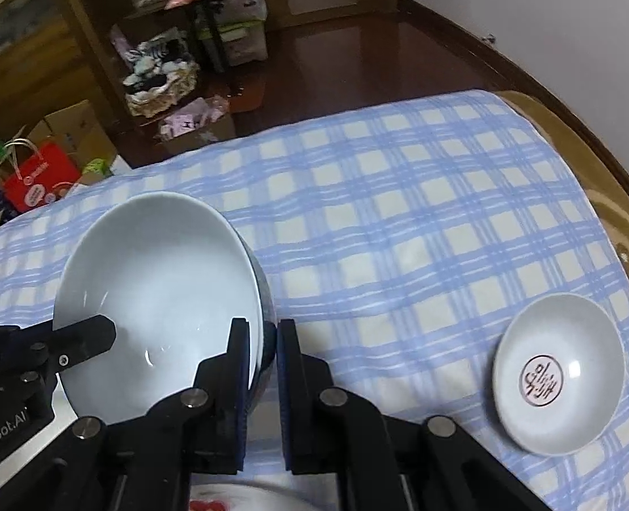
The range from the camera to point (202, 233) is 153 mm.
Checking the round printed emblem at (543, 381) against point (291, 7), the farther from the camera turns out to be point (291, 7).
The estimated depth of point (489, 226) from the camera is 300 mm.
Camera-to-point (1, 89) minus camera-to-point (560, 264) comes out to 603 mm.
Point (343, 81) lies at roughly 1287 mm from the camera.
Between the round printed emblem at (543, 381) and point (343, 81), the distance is 1331 mm.
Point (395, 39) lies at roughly 1497 mm from the camera.
